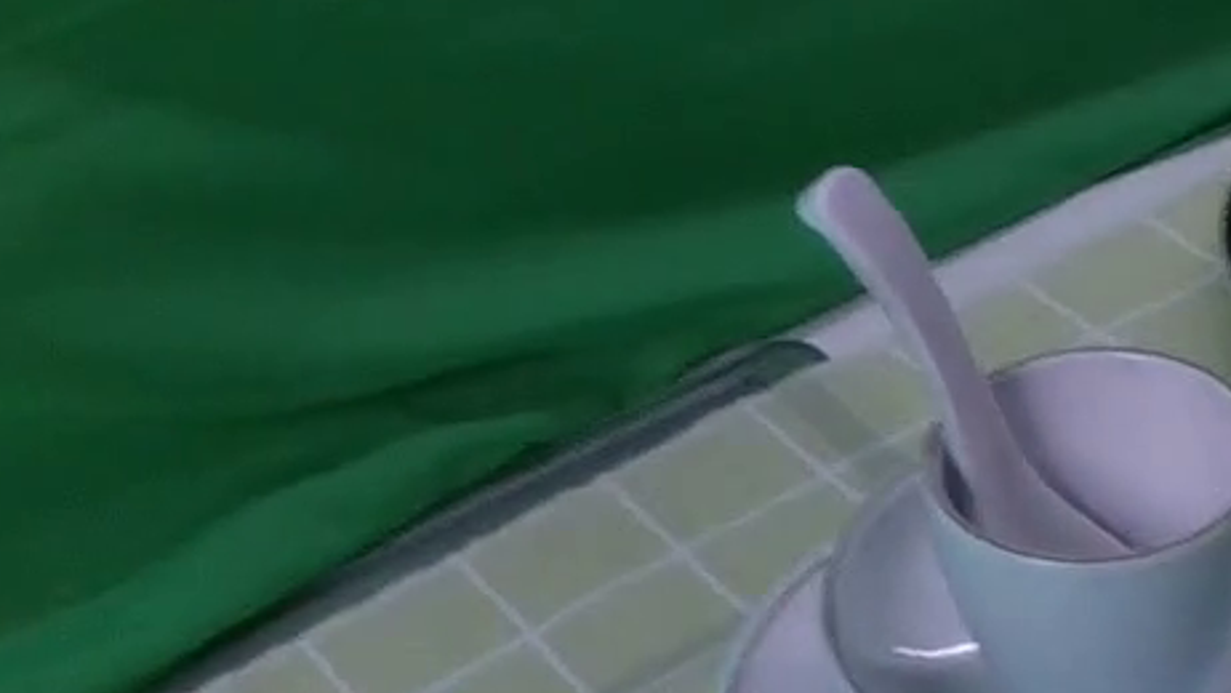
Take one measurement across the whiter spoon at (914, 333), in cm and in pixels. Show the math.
Real size ~ 9.7 cm
Edge pixels: (813, 184), (1067, 559)
Size in pixels = sqrt((1067 - 813)**2 + (559 - 184)**2) = 453 px
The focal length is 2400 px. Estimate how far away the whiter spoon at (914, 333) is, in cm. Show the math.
Distance = focal length * real size / size in pixels = 2400 * 9.7 / 453 = 51.4 cm
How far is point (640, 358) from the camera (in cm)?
68.4
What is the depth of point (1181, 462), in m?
0.522
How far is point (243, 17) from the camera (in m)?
0.582
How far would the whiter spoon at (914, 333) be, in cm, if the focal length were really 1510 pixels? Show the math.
Distance = focal length * real size / size in pixels = 1510 * 9.7 / 453 = 32.3 cm
